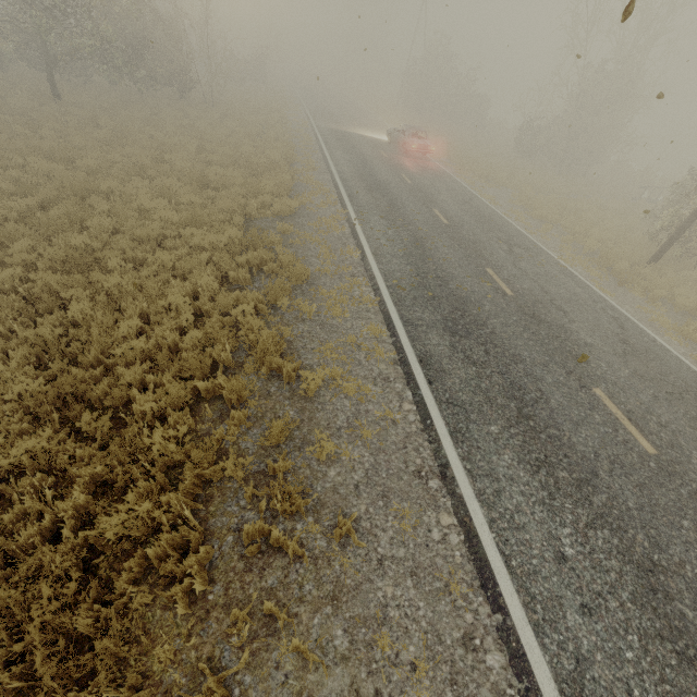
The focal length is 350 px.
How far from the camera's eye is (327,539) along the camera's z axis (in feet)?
14.5

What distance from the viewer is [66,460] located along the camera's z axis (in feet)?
15.6

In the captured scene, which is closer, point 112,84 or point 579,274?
point 579,274

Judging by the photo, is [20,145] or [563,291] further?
[20,145]

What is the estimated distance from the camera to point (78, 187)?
10375 mm

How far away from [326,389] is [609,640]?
4824mm

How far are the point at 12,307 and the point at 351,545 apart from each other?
7356mm

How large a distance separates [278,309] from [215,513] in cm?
460

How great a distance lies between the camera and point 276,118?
912 inches

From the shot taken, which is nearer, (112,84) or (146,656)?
(146,656)

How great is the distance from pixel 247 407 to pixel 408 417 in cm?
272

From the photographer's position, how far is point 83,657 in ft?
10.4

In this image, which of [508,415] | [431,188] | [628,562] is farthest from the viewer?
[431,188]

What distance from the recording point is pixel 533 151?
90.4 ft

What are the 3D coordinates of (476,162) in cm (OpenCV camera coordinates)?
(829, -1203, 2258)

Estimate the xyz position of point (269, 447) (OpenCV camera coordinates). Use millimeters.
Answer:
(-1197, 1495, 5285)

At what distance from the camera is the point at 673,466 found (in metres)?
5.82

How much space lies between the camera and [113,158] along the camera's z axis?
535 inches

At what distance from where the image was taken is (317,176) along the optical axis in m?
16.4

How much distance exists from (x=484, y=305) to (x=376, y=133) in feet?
76.0

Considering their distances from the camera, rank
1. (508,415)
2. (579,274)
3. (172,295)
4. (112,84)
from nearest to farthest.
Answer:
(508,415), (172,295), (579,274), (112,84)

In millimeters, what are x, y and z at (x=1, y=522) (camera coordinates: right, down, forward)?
(-4168, 2087, 4188)
